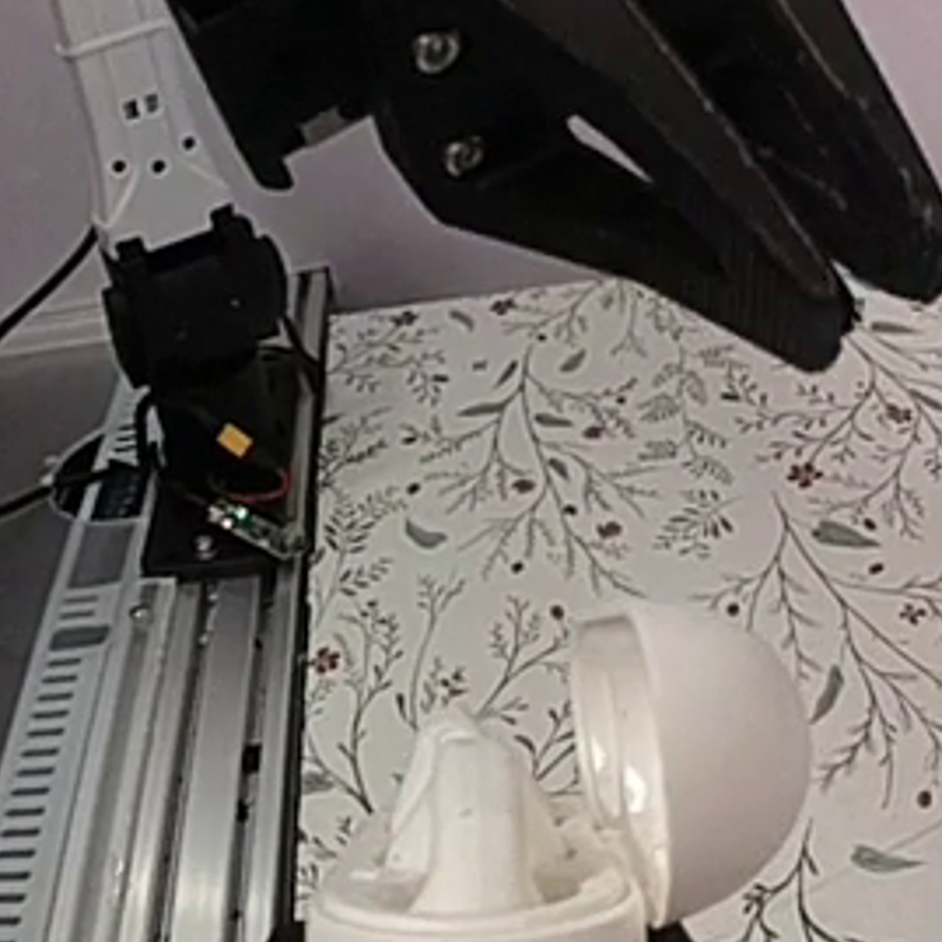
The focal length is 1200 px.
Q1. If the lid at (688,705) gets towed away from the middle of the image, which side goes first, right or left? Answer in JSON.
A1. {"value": "right"}

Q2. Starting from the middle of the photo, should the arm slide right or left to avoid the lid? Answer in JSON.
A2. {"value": "left"}

